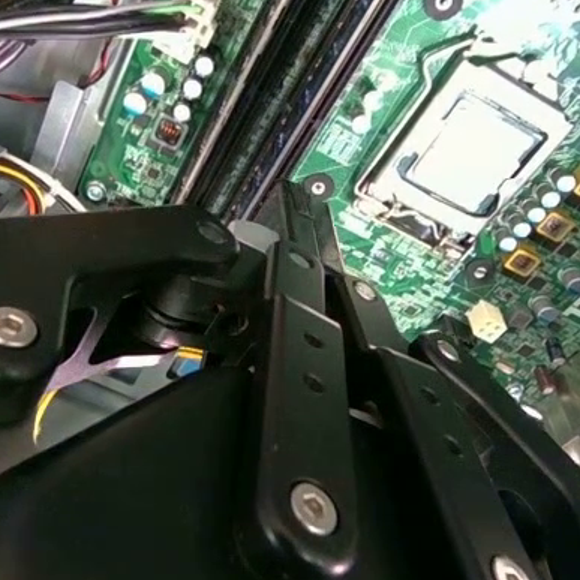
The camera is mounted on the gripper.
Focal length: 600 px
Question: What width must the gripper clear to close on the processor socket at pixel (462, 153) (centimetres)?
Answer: Around 6.5cm, I'd say.

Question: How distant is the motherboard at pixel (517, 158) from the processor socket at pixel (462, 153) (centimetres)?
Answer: Somewhere around 1.9cm.

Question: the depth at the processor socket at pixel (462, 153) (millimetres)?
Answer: Its depth is about 205mm.

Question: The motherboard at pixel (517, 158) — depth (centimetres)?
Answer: Approximately 20.5cm.

